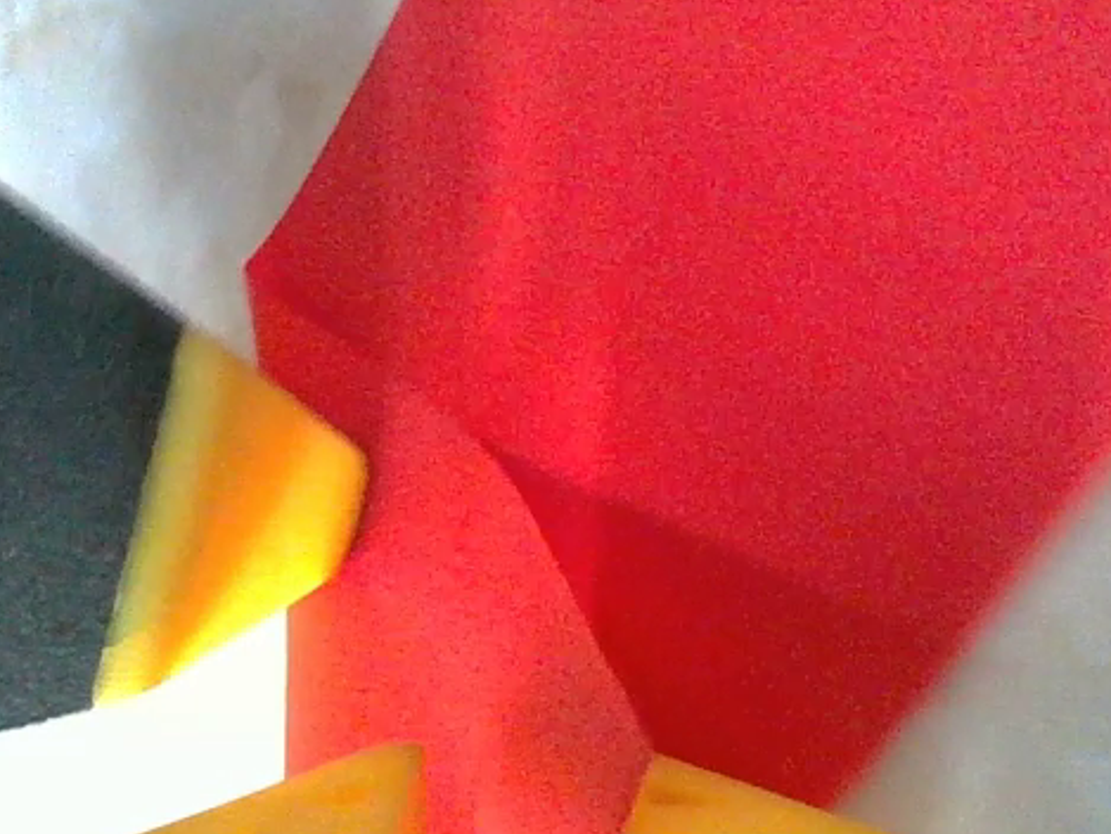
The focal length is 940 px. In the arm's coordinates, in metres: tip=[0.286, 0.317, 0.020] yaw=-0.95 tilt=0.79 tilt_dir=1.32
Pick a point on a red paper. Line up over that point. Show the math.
Red paper: at (799, 204)
Spot straight below the gripper: (541, 778)
Gap right in the image ≈ 0.029 m
Gap up in the image ≈ 0.058 m
Image right, in the arm's axes = (cos(yaw), sin(yaw)) = (cos(-0.95), sin(-0.95)) = (0.582, -0.813)
Image up, in the arm's axes = (-sin(yaw), cos(yaw)) = (0.813, 0.582)
Move = gap right * image right + gap up * image up = 0.029 * (0.582, -0.813) + 0.058 * (0.813, 0.582) = (0.064, 0.010) m
Goal = tip + move = (0.286, 0.317) + (0.064, 0.010) = (0.350, 0.327) m
Length of the move = sqrt(0.064^2 + 0.010^2) = 0.065 m
Already lined up (within 0.02 m)? 0.065 >= 0.02, so no
